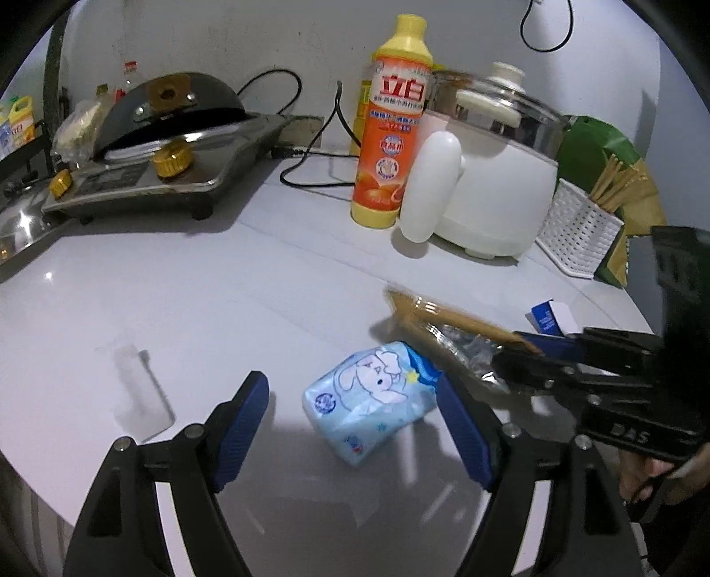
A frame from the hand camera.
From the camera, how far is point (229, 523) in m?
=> 0.088
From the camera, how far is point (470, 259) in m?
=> 0.277
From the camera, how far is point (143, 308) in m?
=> 0.169
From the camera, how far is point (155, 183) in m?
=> 0.192
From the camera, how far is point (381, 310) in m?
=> 0.203
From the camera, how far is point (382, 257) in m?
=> 0.252
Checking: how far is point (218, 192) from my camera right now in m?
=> 0.250
